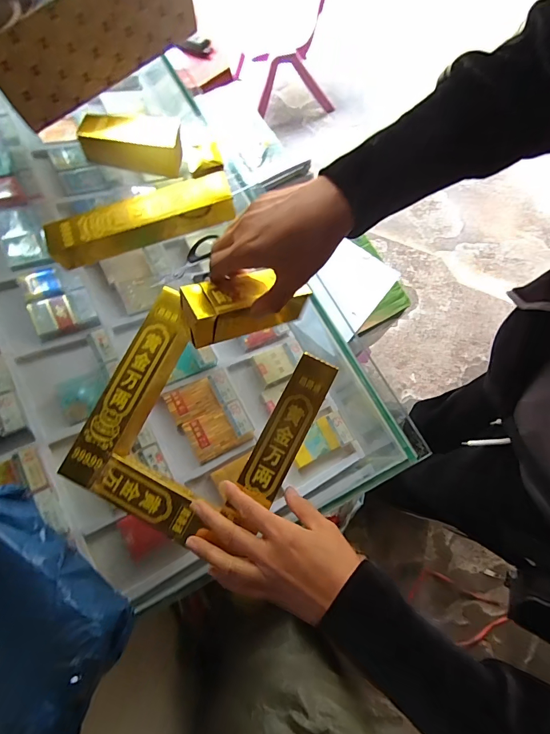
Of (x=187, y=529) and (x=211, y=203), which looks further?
(x=211, y=203)

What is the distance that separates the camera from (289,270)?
31.8 centimetres

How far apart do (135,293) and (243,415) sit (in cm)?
27.2

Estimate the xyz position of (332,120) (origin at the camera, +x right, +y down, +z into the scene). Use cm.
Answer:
(23.5, -101.1, 155.7)

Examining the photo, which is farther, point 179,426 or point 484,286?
point 484,286

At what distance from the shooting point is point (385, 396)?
4.278 feet

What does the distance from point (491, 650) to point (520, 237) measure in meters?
1.350

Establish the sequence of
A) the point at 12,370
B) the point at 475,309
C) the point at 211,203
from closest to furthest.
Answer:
1. the point at 211,203
2. the point at 12,370
3. the point at 475,309

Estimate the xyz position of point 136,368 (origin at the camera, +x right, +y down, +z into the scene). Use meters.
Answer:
(-0.152, 0.002, 0.408)

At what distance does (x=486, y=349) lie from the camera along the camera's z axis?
130.5cm

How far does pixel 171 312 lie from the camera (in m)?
0.426

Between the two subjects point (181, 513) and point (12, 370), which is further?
point (12, 370)

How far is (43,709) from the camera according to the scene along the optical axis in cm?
31.3

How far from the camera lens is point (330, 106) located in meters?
1.526

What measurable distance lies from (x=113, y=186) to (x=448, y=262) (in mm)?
1174

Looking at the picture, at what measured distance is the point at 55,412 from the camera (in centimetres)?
51.8

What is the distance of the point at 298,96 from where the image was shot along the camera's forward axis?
59.86 inches

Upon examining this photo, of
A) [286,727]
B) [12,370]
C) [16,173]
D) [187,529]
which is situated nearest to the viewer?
[187,529]

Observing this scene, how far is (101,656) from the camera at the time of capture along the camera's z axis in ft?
1.058

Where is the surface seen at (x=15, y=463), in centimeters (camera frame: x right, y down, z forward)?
(-33.1, 12.3, 46.9)

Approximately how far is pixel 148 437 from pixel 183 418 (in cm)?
6.2

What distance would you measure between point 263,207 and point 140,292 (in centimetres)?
37.6

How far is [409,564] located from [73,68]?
1382 mm
